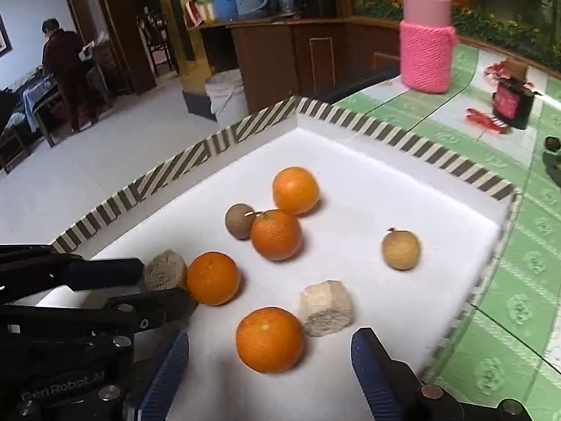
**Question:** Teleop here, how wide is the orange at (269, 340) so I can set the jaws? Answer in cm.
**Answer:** 3.1

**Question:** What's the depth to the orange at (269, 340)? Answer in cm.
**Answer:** 13.1

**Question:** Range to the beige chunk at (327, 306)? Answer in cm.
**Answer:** 14.0

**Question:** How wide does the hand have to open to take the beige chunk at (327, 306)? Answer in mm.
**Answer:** 27

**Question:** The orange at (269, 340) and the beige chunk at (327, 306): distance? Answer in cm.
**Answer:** 3.2

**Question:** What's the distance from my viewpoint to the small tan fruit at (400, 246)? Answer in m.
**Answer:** 0.159

